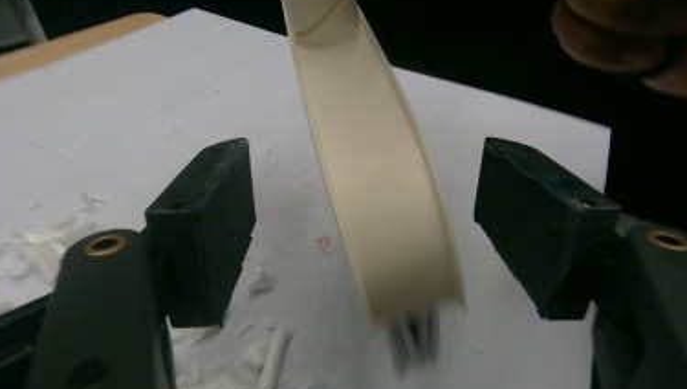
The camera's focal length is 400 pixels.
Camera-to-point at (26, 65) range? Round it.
16 inches.
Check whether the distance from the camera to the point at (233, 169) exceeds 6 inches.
No.
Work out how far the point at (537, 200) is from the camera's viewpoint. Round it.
3 inches.
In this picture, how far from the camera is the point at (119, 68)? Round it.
16 inches.
